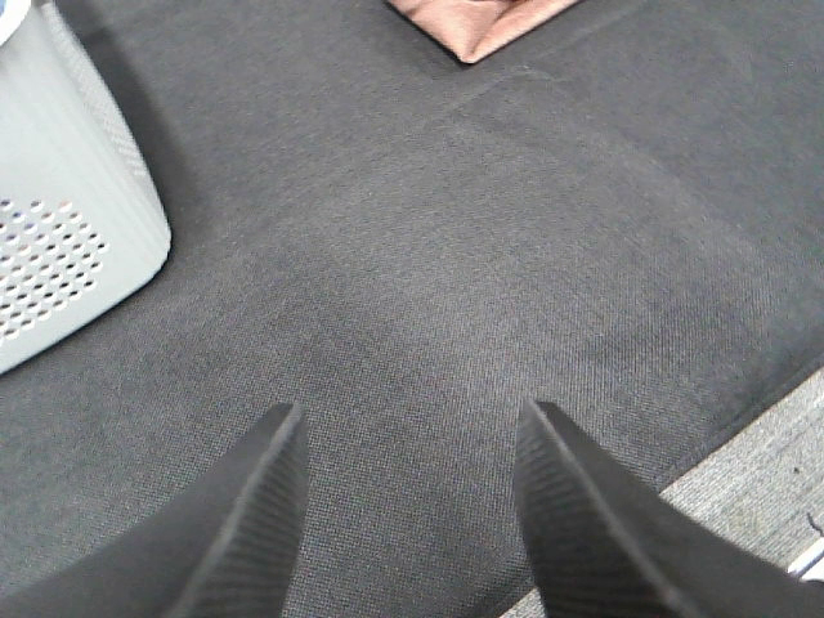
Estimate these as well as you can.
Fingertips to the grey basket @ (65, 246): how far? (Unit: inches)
Approx. 12.3 in

